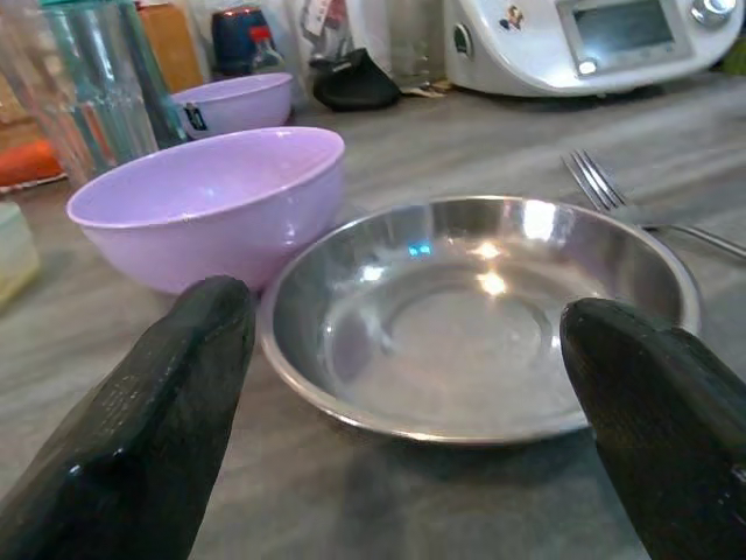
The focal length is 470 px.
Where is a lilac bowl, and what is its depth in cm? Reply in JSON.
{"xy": [237, 218], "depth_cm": 18.9}
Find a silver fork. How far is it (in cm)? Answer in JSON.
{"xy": [591, 180], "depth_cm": 31.4}
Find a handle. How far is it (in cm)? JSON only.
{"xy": [118, 487], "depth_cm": 5.5}
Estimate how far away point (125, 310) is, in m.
0.251
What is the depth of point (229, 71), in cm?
57.0
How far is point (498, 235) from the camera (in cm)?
23.3
